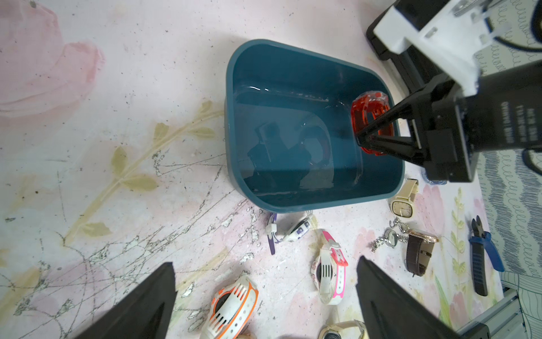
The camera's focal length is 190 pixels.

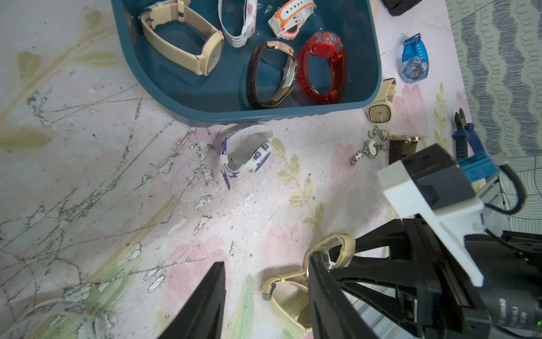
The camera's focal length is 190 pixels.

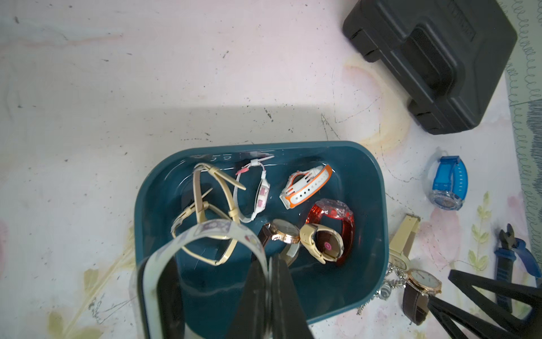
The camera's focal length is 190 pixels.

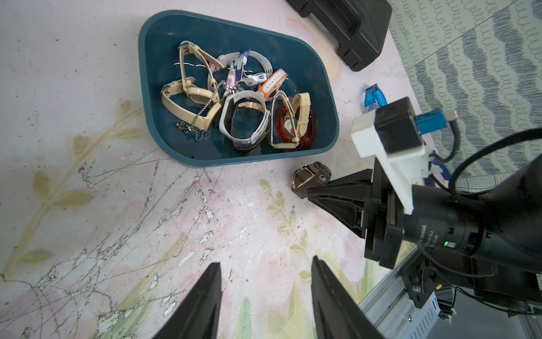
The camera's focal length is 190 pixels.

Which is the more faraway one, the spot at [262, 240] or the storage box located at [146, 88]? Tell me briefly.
That would be the spot at [262, 240].
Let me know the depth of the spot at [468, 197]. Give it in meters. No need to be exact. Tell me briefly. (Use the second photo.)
Looks like 0.12 m.
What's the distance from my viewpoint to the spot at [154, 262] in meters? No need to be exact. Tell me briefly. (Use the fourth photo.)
Close to 0.20 m.
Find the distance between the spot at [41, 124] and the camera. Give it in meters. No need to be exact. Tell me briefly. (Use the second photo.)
0.14 m, roughly.
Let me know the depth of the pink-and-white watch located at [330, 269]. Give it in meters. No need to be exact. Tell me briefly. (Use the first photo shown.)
It's 0.23 m away.
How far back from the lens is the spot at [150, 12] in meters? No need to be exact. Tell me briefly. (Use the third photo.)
Depth: 0.21 m.
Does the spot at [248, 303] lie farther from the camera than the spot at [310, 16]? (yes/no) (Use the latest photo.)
no
